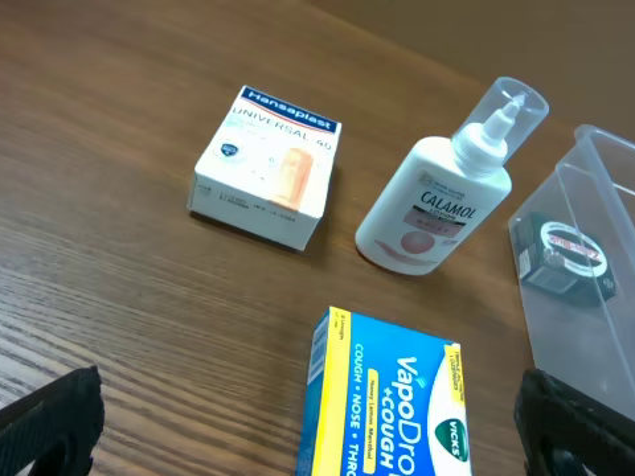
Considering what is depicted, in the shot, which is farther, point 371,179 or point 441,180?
point 371,179

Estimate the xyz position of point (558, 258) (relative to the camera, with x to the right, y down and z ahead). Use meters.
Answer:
(0.169, 0.014, 0.301)

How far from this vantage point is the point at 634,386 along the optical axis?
21.5 centimetres

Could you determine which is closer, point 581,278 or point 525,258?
point 581,278

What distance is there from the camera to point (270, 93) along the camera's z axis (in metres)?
0.394

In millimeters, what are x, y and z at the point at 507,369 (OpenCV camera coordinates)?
(125, 87, 284)

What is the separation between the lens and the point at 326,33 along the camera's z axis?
0.513 metres

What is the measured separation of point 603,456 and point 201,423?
0.569ft

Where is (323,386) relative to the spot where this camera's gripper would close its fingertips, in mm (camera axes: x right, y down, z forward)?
(5, 37, 108)

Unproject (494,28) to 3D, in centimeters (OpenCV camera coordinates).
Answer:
(21.9, -26.1, 53.3)

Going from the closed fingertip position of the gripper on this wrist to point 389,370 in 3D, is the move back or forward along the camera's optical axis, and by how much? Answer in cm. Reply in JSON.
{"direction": "forward", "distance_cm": 12.2}

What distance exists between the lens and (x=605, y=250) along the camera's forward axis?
0.853 feet

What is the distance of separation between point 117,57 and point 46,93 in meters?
0.074

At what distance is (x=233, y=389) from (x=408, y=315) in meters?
0.126

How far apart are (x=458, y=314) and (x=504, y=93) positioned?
0.499 ft

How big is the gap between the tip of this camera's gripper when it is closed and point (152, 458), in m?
0.129

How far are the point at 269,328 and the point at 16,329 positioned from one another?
0.123m

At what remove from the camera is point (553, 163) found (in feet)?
1.642

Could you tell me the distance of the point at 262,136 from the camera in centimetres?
28.3

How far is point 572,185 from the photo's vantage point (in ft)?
1.021

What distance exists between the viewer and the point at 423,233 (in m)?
0.268

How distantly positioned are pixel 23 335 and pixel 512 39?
59.1cm

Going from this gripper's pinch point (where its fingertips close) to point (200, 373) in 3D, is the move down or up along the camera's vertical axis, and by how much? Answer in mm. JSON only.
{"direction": "down", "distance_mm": 34}

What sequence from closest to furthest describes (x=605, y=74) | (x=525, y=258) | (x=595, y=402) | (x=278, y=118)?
(x=595, y=402) < (x=278, y=118) < (x=525, y=258) < (x=605, y=74)

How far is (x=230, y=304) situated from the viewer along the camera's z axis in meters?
0.245

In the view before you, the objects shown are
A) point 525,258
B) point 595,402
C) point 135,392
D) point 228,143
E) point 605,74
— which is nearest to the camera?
point 595,402

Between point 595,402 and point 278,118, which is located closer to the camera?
point 595,402
